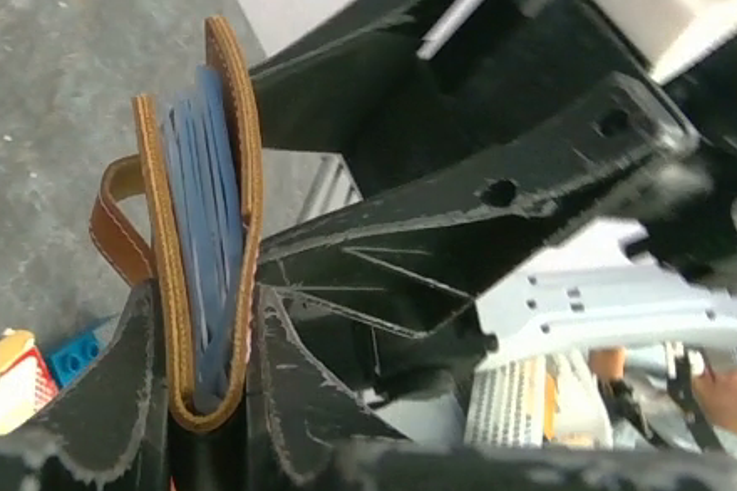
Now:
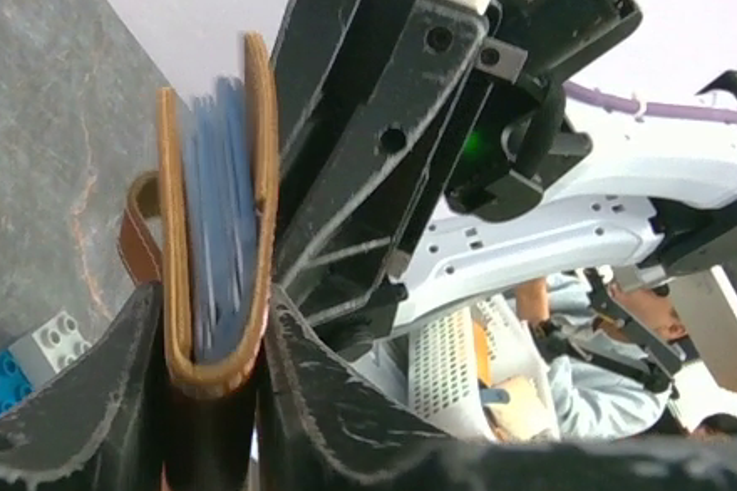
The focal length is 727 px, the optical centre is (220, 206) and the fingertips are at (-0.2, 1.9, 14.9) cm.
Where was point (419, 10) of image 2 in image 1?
[613, 83]
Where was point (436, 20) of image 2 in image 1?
[623, 102]
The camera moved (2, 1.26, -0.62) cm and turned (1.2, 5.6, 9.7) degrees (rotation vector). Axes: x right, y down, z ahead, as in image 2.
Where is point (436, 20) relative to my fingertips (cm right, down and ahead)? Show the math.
In image 1: (623, 102)
Lens distortion: small
With the camera's turn undone = (623, 102) rotated by (-1.2, -5.6, -9.7) degrees = (513, 65)
Disparity in x = 513 - 436 = 77 px
Pixels from centre = 513 - 220 = 293 px
Depth = (focal length × move right - pixels from centre × move ahead) / disparity = (727 × 2 - 293 × (-0.62)) / 77 = (1454 - (-181.66)) / 77 = 1635.66 / 77 = 21.2 cm
Right of the camera = (x - centre x) × depth / focal length = (436 - 220) × 21.2 / 727 = 6.3 cm
Down from the camera = (y - centre y) × depth / focal length = (20 - 206) × 21.2 / 727 = -5.4 cm
From the fingertips = (right, down, depth) - fingertips = (6.3, -5.4, 21.2) - (-0.2, 1.9, 14.9) = (6.5, -7.3, 6.3) cm
Between the fingers? no
